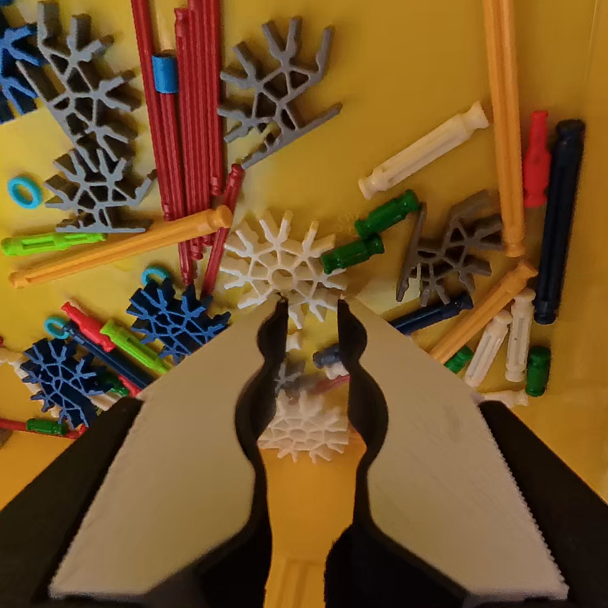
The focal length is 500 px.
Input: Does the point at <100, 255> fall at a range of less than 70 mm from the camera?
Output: no
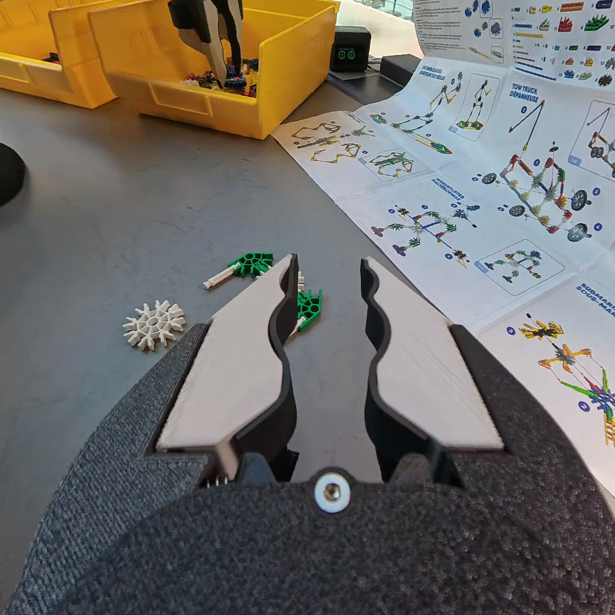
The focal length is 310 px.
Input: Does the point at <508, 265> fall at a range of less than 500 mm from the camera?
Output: yes
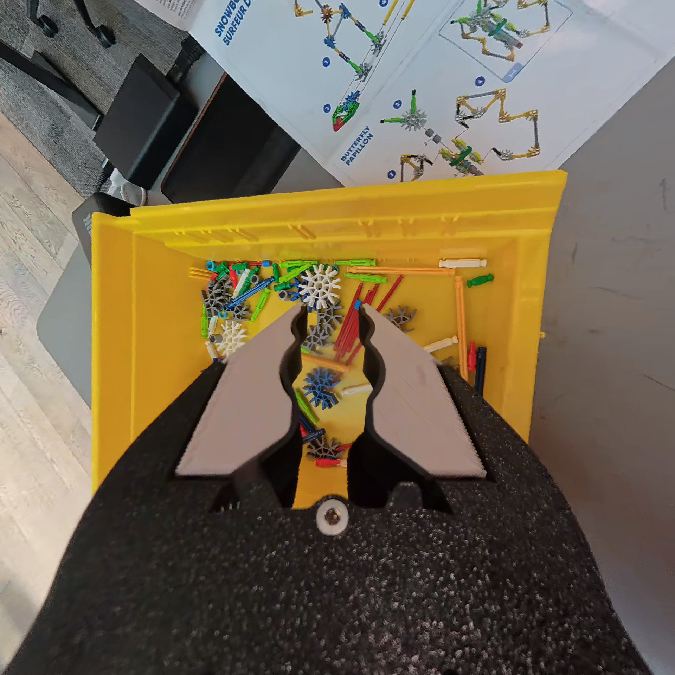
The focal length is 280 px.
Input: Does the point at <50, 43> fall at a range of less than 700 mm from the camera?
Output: no
